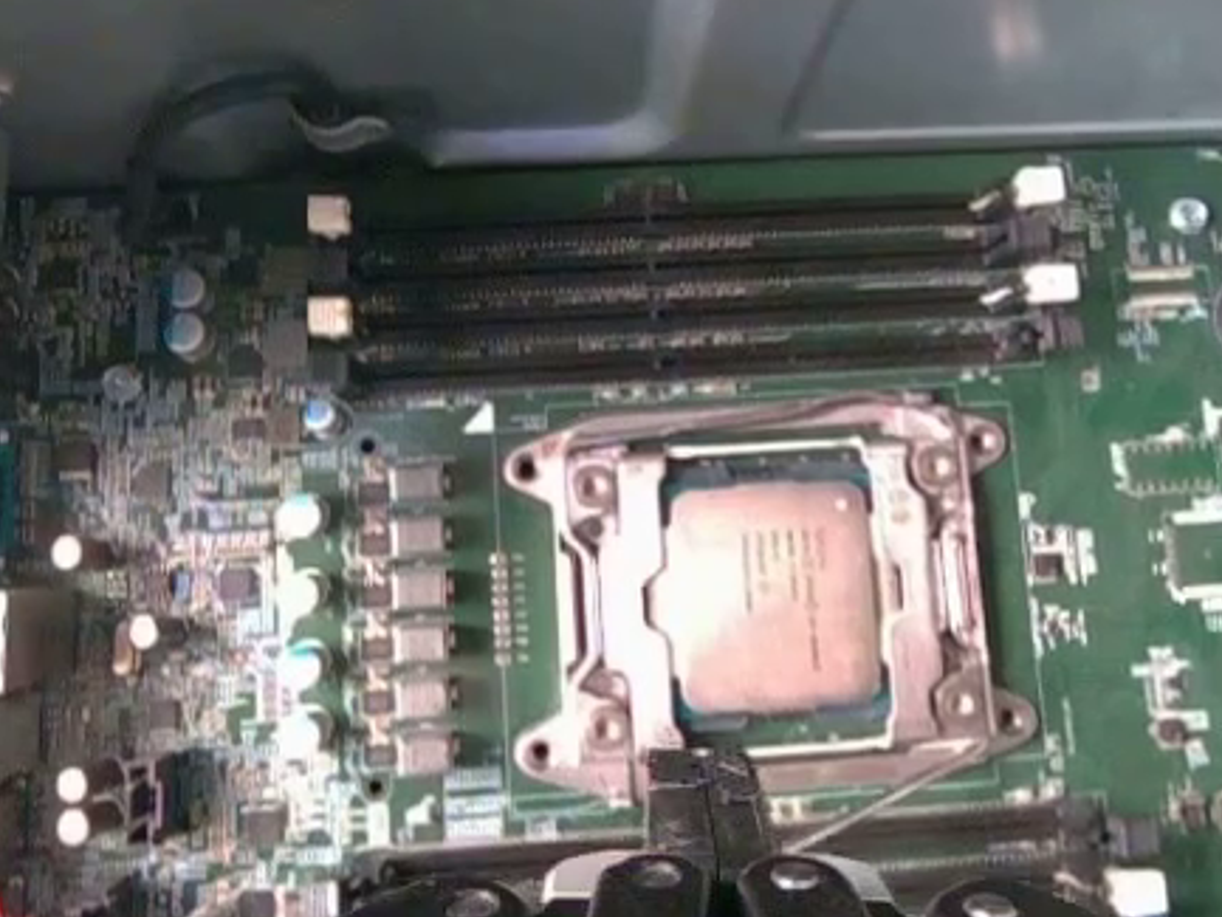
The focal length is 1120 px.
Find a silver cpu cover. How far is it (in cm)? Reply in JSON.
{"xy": [777, 593], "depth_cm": 21.7}
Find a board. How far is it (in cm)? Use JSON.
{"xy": [1183, 500], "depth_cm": 23.2}
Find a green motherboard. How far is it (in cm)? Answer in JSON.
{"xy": [280, 416], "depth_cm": 22.6}
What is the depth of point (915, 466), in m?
0.224
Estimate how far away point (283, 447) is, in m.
0.226
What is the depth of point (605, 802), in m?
0.216
